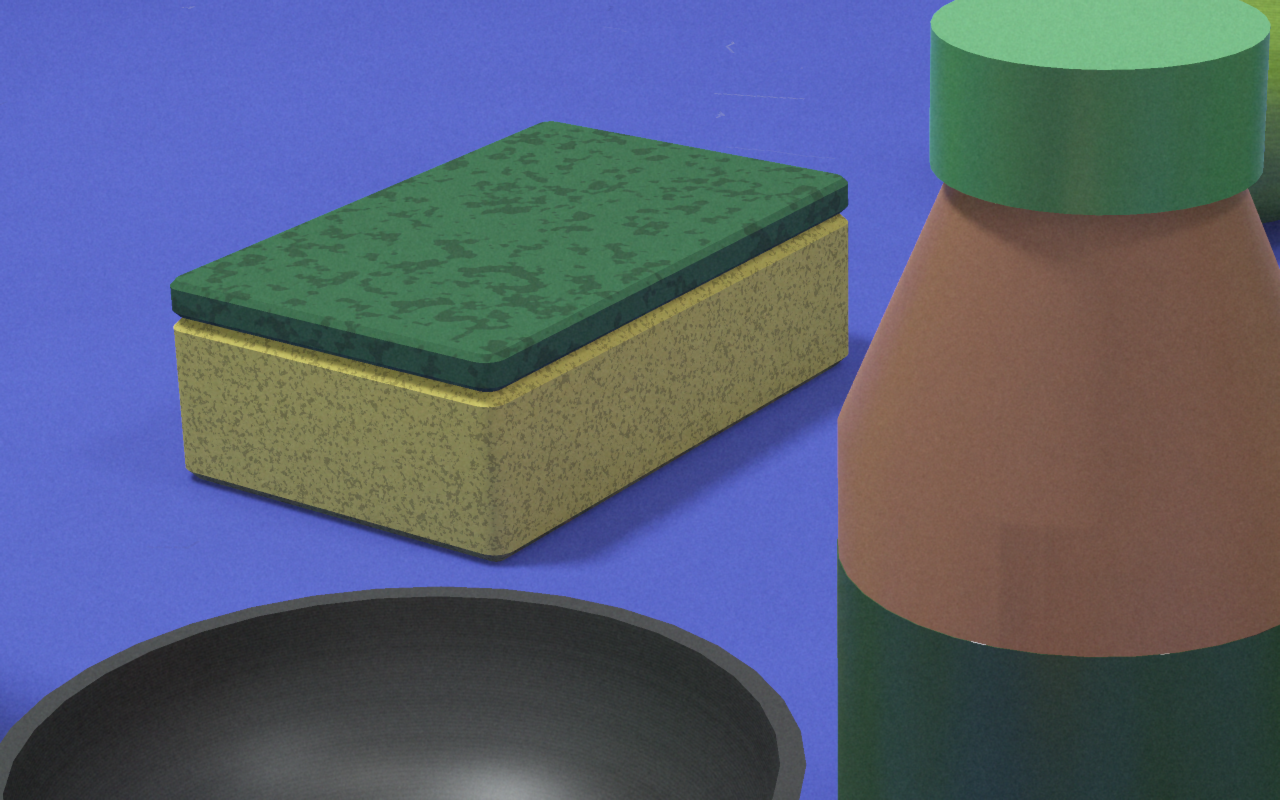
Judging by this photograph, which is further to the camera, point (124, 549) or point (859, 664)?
point (124, 549)

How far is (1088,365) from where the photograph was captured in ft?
0.92

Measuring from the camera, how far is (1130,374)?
27.9 centimetres

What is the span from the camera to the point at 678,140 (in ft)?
2.23

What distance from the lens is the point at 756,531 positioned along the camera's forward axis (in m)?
0.49

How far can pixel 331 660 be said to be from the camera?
1.348 ft

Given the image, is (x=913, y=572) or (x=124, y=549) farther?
(x=124, y=549)

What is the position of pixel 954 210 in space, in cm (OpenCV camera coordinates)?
(2.8, -1.7, 28.8)

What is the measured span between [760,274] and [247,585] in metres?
0.10

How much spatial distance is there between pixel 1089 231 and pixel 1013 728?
45 millimetres

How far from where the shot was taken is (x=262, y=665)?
0.41 metres

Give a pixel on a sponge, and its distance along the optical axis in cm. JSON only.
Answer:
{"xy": [511, 333], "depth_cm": 47.9}

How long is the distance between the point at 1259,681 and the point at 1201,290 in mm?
36

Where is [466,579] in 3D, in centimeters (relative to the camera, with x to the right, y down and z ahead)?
(-2.6, 2.7, 48.0)

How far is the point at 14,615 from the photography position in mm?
472

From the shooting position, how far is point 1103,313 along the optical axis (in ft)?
0.92

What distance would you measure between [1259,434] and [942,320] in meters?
0.03

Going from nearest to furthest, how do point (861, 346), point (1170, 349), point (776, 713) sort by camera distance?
point (1170, 349) → point (776, 713) → point (861, 346)
